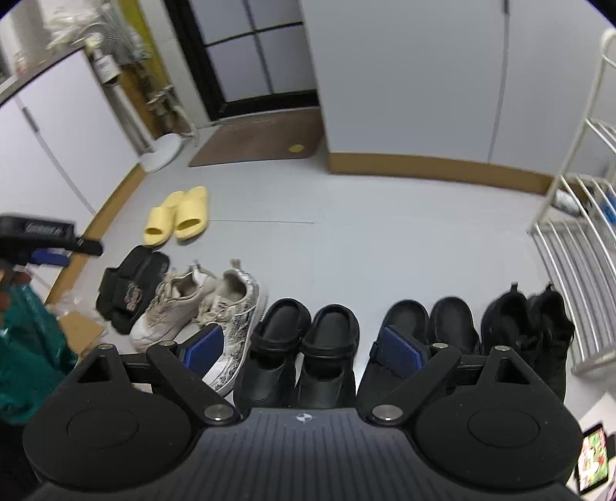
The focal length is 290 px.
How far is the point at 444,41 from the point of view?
0.450 m

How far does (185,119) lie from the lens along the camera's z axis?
4.025 feet

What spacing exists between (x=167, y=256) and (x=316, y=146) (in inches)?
25.85

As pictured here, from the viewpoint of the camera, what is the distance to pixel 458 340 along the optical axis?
0.485 metres

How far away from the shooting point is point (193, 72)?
3.599 feet

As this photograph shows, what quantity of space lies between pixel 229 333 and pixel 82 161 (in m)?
0.937

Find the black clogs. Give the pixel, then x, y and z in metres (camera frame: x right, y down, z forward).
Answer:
[304,347], at (-0.004, 0.146, 0.468)

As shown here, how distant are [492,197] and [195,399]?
0.920 metres

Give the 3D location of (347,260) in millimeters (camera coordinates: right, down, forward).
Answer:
(98, 1, 689)

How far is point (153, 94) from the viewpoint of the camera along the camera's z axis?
3.661ft

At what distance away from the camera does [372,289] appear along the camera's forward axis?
63.1 centimetres

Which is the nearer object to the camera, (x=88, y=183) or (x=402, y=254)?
(x=402, y=254)

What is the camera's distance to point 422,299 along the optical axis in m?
0.592

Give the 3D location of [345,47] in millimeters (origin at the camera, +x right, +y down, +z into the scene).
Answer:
(90, -506, 536)

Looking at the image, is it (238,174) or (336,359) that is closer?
(336,359)

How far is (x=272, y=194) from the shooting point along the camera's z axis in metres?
0.891

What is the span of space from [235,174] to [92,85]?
30.13 inches

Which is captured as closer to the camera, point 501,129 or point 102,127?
point 501,129
